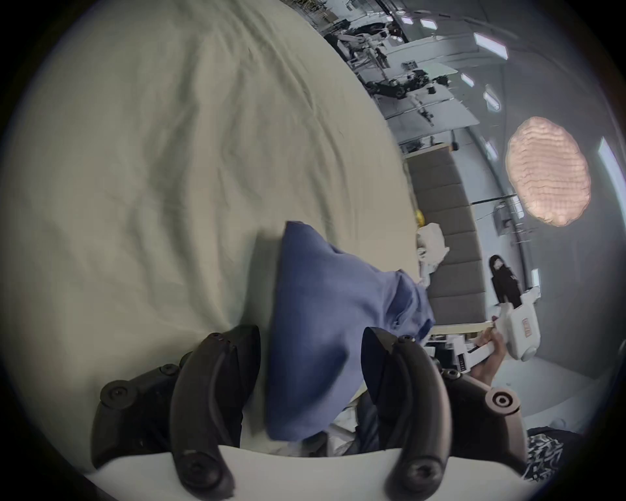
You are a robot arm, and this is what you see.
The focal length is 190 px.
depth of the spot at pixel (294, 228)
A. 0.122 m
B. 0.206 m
A
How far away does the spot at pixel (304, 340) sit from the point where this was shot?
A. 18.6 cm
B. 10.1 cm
B
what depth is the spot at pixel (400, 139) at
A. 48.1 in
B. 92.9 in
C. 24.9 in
B
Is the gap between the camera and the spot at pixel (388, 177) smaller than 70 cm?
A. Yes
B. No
A
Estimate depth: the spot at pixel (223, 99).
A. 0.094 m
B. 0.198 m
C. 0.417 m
A
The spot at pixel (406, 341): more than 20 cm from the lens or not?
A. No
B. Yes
A
